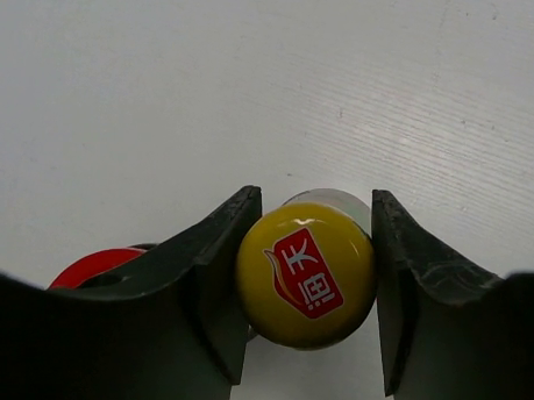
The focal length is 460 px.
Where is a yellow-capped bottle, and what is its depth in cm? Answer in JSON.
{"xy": [304, 261], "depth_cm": 10.5}
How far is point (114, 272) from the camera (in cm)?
8.0
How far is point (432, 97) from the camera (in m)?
0.296
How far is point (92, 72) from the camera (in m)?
0.324
